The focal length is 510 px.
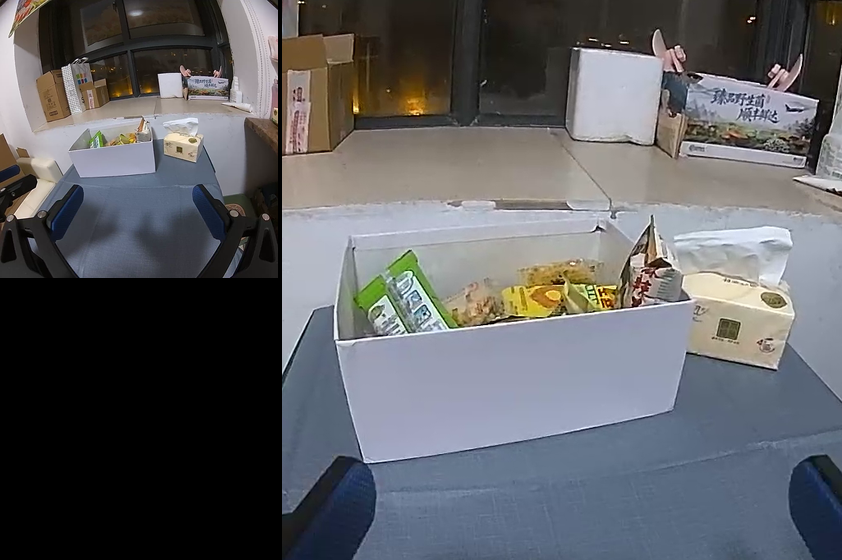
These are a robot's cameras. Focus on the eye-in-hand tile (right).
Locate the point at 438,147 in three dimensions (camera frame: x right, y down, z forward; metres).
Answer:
(-0.211, -0.227, 0.830)

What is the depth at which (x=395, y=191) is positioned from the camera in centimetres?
60.1

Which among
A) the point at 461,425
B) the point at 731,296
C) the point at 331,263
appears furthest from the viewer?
the point at 331,263

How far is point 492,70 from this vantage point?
103.3cm

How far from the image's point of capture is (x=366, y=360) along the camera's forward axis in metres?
0.328

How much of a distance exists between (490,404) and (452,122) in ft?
2.680

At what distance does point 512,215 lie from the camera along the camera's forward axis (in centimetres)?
59.0

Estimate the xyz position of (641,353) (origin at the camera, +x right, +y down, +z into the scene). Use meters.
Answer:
(0.065, 0.060, 0.408)

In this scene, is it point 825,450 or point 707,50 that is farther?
point 707,50

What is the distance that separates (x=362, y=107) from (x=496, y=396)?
880mm

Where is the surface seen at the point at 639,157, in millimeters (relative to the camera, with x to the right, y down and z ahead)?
(133, -213, 854)

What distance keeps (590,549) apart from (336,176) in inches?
23.33

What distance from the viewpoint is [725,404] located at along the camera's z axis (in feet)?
1.545

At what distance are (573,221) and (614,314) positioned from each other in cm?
20.8

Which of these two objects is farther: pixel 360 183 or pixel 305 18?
pixel 305 18

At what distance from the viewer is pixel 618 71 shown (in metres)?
0.887

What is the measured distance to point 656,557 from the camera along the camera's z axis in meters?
0.311

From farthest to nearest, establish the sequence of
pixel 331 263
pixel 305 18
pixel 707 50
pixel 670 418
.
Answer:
1. pixel 707 50
2. pixel 305 18
3. pixel 331 263
4. pixel 670 418

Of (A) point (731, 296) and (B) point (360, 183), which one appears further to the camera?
(B) point (360, 183)

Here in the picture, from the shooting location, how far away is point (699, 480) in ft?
1.242

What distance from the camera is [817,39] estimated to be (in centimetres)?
98.3

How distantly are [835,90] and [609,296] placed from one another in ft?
2.629

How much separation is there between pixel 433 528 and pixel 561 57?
0.986 m
